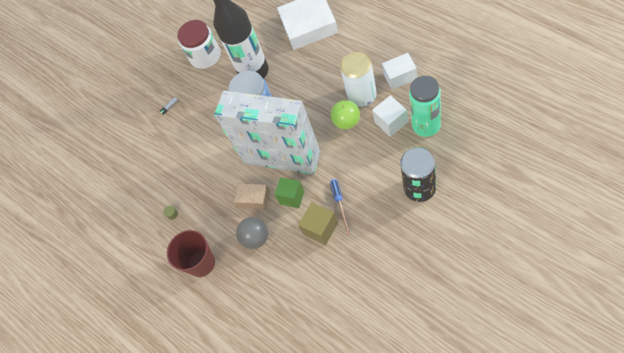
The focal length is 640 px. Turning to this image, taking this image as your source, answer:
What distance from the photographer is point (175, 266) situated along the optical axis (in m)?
1.256

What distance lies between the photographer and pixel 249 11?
1.618m

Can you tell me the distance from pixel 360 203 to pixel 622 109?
570 mm

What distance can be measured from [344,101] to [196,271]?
0.477m

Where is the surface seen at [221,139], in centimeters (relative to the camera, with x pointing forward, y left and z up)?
(146.4, 20.8, 8.5)

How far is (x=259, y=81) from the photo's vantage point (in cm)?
139.1

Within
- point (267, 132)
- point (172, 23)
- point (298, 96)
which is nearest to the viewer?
point (267, 132)

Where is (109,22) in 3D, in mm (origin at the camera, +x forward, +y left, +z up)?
(1693, 537, 408)

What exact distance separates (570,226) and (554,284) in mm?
123

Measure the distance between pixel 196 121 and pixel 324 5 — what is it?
412 millimetres

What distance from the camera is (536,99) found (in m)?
1.360

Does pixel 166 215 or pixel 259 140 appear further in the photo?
pixel 166 215

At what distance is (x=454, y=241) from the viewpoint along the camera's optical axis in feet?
4.123

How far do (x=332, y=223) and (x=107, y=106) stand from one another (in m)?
0.669

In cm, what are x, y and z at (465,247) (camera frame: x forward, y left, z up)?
(124.7, -29.9, -13.8)

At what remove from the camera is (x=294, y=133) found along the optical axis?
1222 mm

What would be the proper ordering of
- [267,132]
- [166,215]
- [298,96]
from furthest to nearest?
[298,96]
[166,215]
[267,132]

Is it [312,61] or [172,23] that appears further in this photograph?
[172,23]

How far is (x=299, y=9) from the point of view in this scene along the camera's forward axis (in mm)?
1533

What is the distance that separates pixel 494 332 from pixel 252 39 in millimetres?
784

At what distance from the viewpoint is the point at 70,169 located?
1.506 meters

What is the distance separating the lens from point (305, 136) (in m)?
1.273

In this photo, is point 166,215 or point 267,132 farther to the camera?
point 166,215
